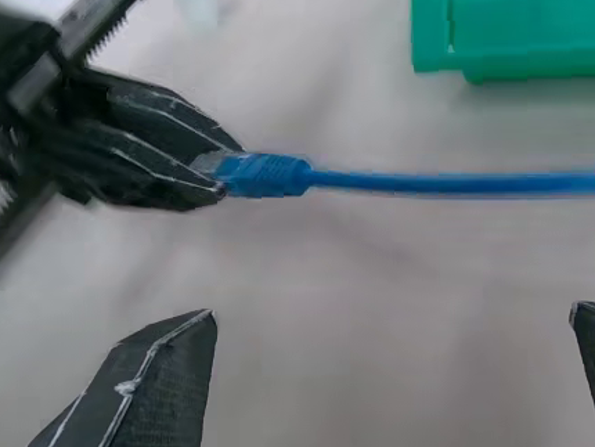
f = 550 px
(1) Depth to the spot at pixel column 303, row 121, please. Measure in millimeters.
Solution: Roughly 251 mm from the viewpoint.
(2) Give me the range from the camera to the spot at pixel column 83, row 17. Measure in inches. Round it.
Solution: About 7 in.
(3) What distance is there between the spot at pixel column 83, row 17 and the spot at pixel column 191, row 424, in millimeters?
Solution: It's about 150 mm.
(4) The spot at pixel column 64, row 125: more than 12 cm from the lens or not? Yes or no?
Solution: Yes
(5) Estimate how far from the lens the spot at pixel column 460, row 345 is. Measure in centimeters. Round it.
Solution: Maybe 15 cm.
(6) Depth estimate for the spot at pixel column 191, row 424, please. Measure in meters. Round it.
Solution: It's 0.09 m away.
